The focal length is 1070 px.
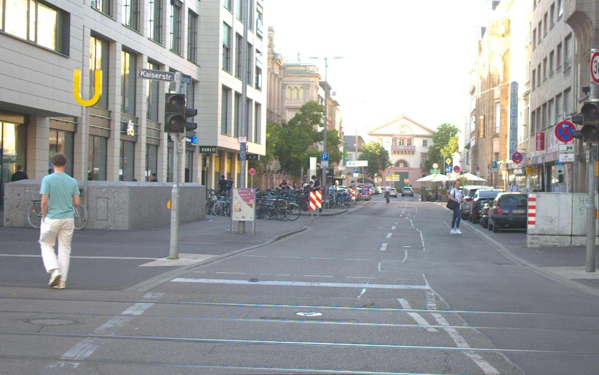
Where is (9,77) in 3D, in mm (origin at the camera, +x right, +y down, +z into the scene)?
(-9113, -3316, 33846)

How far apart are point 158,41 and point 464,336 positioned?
4782 cm

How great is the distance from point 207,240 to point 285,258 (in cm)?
550

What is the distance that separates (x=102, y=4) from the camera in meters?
47.7

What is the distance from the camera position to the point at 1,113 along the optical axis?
3769 cm

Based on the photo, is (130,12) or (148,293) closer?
(148,293)

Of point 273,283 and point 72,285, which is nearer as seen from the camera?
point 72,285

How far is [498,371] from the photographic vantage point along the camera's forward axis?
948 centimetres

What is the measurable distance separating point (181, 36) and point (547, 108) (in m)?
26.8

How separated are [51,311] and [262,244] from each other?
584 inches

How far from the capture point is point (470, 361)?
9986 mm

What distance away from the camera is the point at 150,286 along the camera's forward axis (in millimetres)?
15983

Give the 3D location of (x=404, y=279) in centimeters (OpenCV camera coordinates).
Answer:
(185, 164, 1840)

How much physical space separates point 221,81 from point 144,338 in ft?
202

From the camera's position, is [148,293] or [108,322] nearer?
[108,322]

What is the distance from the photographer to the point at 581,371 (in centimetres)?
957

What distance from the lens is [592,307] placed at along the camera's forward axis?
579 inches

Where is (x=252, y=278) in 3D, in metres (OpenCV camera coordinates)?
(-0.73, 1.55, 17.62)

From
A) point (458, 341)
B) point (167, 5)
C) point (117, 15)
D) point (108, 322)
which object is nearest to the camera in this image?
point (458, 341)

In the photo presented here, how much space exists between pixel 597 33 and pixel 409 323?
1544 inches

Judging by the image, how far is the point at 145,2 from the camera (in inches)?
2244

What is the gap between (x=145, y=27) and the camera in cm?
5709

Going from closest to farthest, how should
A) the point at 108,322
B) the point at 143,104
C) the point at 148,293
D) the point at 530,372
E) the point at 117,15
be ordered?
the point at 530,372
the point at 108,322
the point at 148,293
the point at 117,15
the point at 143,104
